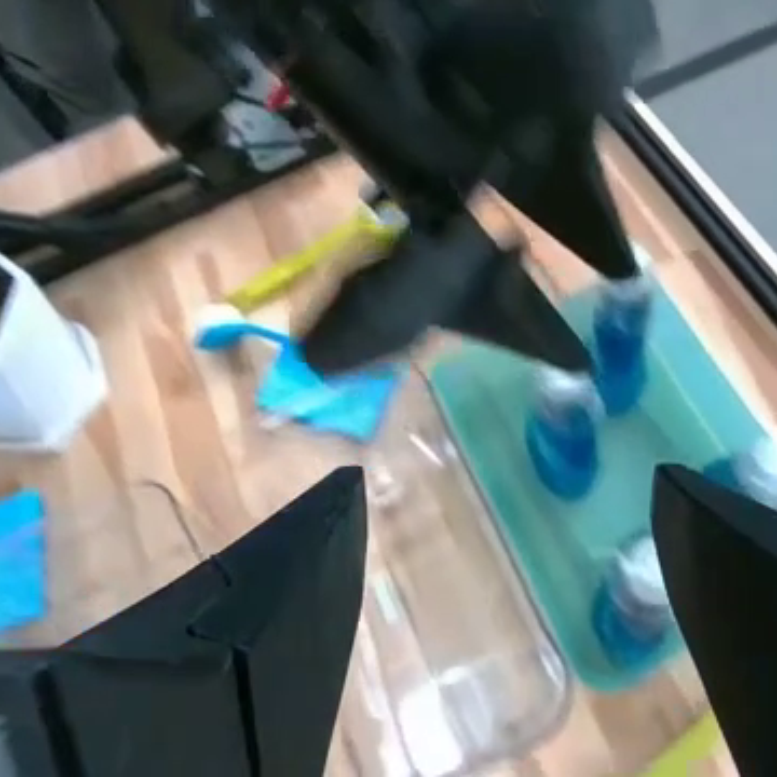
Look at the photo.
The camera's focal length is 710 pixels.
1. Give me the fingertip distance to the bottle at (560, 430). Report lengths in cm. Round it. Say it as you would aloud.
thirty-three centimetres
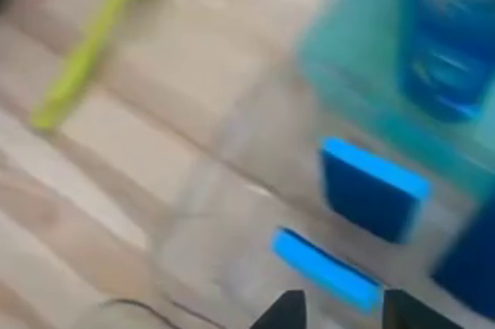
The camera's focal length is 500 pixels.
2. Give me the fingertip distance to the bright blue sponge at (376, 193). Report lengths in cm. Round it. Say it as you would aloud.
twenty-one centimetres
